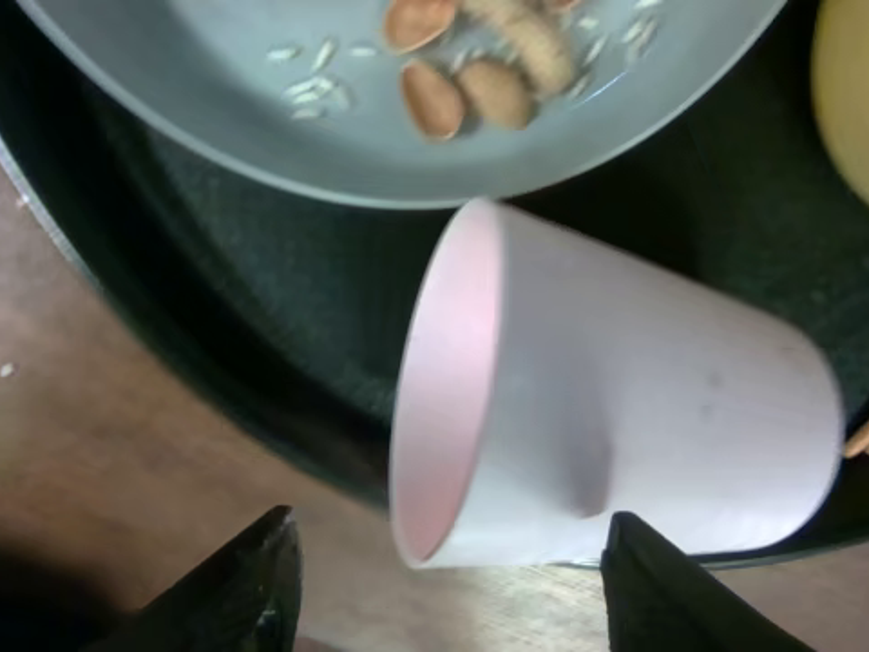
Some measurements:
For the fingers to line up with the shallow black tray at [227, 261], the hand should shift 60 mm to the left.
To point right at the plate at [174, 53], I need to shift 63 mm to the left and 72 mm up.
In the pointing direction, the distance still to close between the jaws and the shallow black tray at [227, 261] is 77 mm.
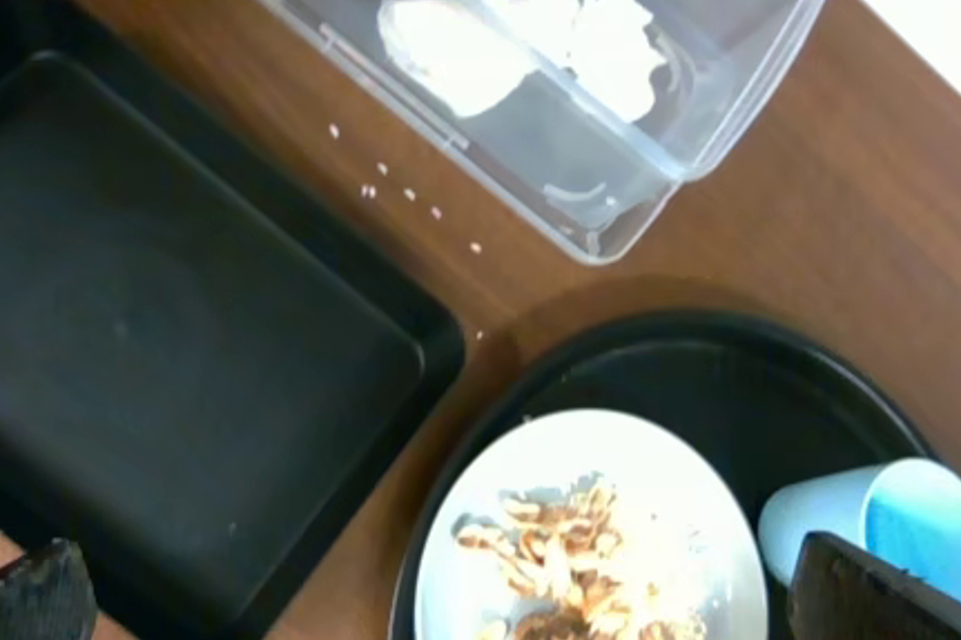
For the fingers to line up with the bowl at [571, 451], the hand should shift 64 mm to the right.
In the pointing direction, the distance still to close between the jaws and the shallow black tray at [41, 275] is 234 mm.
